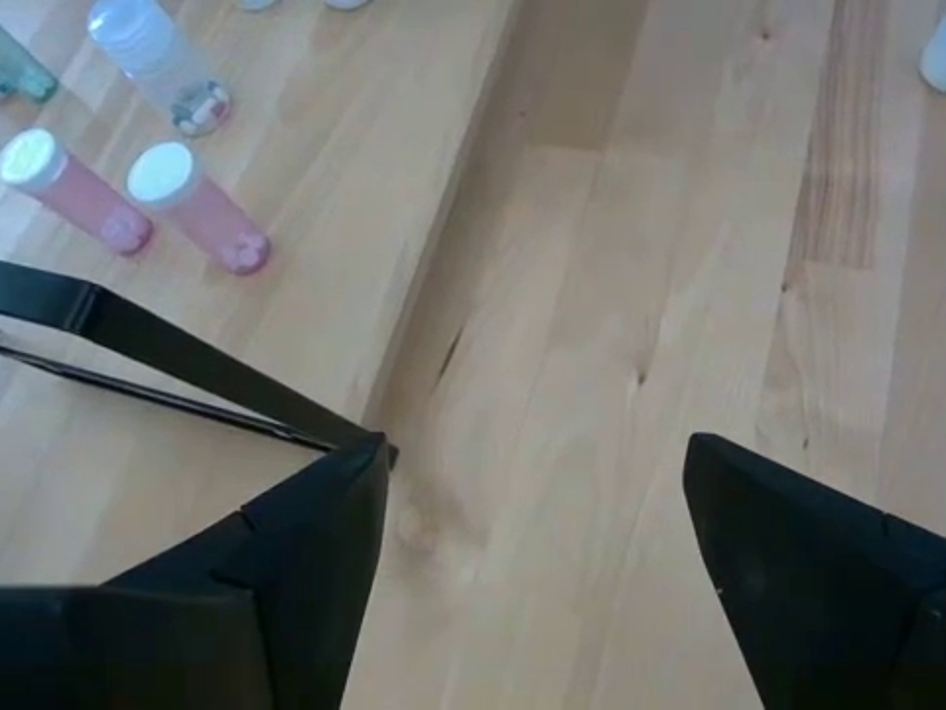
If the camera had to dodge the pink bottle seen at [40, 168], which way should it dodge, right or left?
right
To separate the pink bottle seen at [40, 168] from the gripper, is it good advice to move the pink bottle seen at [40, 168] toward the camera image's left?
yes
